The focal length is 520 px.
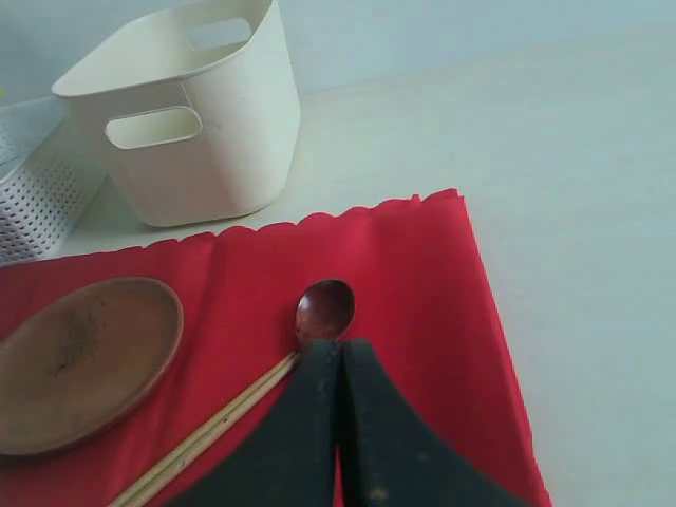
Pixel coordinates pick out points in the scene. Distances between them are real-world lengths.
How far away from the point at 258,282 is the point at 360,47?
0.376 meters

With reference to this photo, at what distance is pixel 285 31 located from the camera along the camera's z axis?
2.096ft

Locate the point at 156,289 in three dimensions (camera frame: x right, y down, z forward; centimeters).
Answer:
(-13.8, 4.4, 40.2)

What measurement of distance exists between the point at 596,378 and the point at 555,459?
5.4 cm

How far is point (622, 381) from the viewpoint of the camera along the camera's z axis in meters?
0.278

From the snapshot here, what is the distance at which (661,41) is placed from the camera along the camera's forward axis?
0.575m

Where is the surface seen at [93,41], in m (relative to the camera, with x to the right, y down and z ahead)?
(-0.305, -0.241, 0.662)

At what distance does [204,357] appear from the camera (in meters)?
0.352

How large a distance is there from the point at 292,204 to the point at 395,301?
171 millimetres

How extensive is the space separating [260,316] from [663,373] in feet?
0.806

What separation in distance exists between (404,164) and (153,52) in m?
0.320

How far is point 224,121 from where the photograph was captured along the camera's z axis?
42.2 cm

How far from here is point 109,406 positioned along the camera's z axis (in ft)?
1.093

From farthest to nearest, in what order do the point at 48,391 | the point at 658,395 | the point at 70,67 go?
the point at 70,67 → the point at 48,391 → the point at 658,395

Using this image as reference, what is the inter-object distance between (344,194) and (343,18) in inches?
10.55

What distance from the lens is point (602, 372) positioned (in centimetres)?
28.5

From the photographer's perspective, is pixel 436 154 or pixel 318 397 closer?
pixel 318 397

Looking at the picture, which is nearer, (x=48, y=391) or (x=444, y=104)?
(x=48, y=391)

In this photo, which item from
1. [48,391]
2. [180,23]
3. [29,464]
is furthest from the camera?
[180,23]

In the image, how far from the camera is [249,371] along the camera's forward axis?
33.4cm

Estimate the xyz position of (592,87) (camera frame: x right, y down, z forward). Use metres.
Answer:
(0.258, -0.147, 0.530)

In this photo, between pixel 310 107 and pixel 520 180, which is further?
pixel 310 107

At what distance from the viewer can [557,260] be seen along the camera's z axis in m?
0.356
